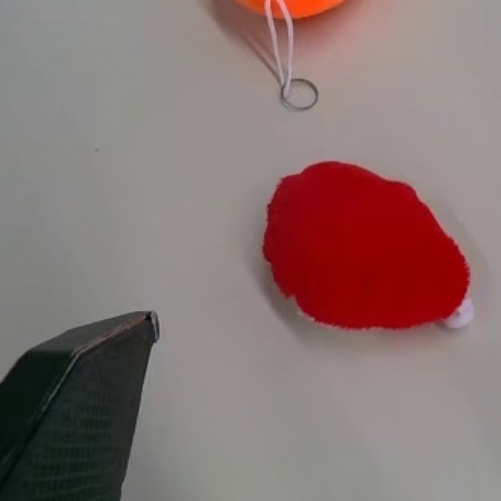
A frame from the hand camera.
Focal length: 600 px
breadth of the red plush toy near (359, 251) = 3 inches
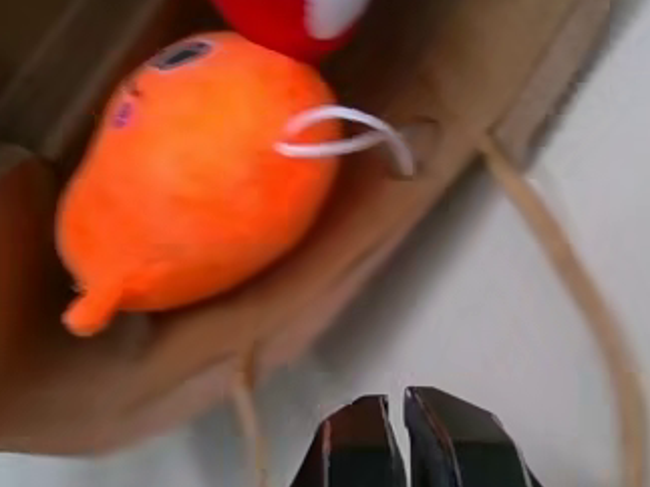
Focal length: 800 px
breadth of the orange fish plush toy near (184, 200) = 2 inches
